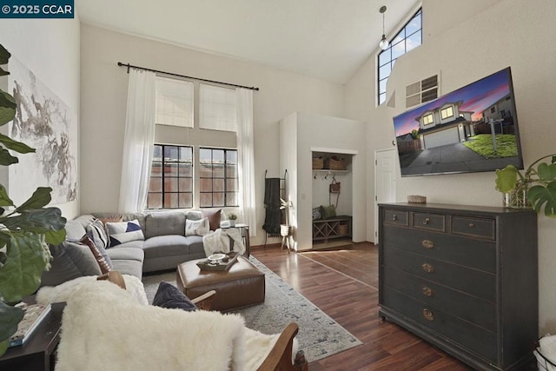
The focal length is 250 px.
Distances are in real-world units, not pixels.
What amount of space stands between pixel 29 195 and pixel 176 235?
2204 mm

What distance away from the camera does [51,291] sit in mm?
1429

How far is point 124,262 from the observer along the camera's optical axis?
290 cm

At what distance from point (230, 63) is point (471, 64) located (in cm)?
443

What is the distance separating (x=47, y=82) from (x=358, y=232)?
19.5ft

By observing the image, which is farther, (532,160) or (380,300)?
(380,300)

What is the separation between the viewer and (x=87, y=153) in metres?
4.35

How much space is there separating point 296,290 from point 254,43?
15.4 ft

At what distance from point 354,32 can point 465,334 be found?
5.38 meters

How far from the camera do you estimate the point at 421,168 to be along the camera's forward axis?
2.59m

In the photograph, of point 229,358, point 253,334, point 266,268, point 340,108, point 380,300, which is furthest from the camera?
point 340,108

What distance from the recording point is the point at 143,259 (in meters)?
3.48

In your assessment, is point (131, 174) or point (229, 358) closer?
point (229, 358)

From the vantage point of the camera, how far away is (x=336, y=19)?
4.74m

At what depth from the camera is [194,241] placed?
399 cm

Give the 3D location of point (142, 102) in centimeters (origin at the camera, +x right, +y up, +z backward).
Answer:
(-248, 153, -459)

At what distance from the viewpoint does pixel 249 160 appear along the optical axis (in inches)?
212

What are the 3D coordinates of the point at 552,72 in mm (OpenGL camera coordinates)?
(2035, 839, -1854)

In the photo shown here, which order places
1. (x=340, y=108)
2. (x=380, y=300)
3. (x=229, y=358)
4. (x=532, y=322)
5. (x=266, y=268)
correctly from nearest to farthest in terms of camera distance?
1. (x=229, y=358)
2. (x=532, y=322)
3. (x=380, y=300)
4. (x=266, y=268)
5. (x=340, y=108)

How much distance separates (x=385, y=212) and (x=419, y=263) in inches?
21.4

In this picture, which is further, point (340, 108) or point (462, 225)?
point (340, 108)

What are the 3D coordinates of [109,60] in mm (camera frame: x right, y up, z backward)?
(-3039, 2250, -4488)

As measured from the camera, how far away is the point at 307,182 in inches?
211
